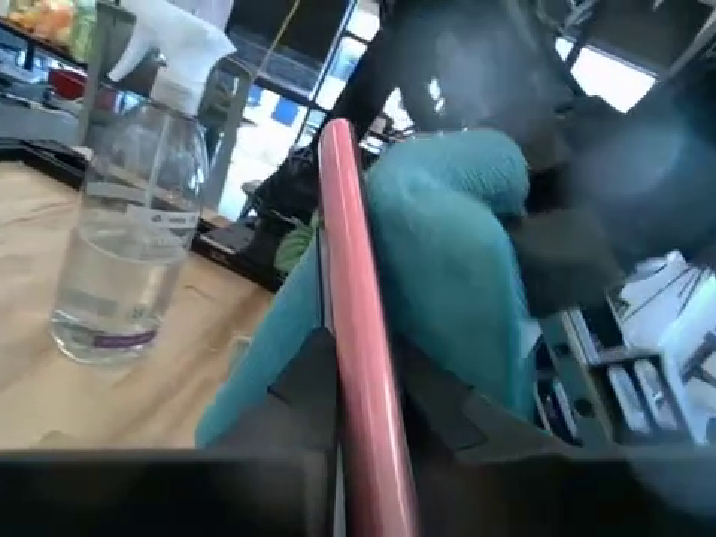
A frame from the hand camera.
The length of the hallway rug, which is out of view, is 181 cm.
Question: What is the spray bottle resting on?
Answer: The spray bottle is on the light brown tabletop.

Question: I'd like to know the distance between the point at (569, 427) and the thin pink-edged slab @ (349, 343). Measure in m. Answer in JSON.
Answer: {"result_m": 0.121}

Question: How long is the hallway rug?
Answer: The hallway rug is 181 cm long.

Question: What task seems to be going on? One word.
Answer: Wiping

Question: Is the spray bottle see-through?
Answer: Yes, the spray bottle is see-through.

